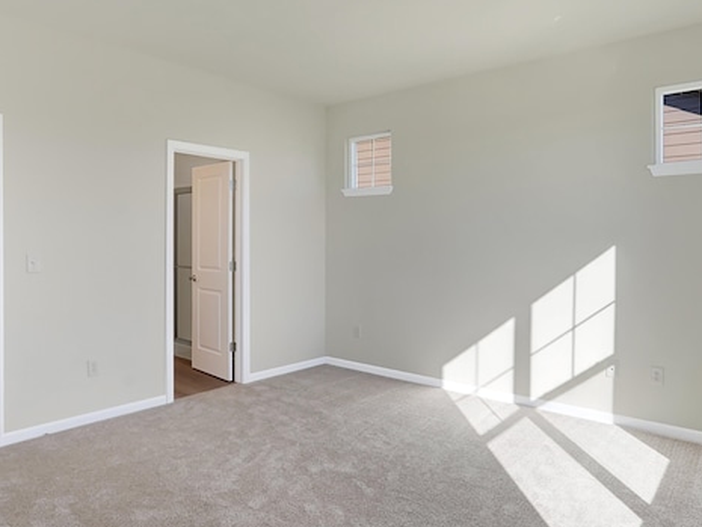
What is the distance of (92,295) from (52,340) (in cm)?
41

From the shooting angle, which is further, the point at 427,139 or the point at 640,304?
the point at 427,139

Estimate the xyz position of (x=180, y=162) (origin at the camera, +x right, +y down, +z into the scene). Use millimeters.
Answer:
(-1973, -1169, 6049)

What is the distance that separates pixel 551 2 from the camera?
315cm

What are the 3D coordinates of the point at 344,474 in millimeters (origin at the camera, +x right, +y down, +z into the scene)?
(-38, 1195, 3026)

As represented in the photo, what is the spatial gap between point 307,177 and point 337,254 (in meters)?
0.86

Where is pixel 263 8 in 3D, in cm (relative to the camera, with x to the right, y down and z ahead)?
(-54, -156, 320)

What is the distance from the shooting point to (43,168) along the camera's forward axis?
3496 mm

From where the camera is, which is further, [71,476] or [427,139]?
[427,139]

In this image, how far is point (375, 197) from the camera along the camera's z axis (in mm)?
5230

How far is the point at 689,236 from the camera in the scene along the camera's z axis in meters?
3.58

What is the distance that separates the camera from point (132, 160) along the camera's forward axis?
3993 mm

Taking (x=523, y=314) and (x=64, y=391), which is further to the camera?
(x=523, y=314)

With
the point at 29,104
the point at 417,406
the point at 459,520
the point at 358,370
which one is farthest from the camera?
the point at 358,370

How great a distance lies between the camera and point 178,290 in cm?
617

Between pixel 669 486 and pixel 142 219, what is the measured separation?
3.85m

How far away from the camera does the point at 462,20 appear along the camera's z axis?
11.2 feet

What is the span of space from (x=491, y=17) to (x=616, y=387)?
106 inches

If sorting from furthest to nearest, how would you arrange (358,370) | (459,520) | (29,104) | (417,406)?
(358,370), (417,406), (29,104), (459,520)

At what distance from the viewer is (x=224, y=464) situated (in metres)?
3.14

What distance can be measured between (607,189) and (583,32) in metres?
1.10

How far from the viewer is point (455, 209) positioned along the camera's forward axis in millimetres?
4664

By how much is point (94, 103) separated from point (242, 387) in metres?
2.64
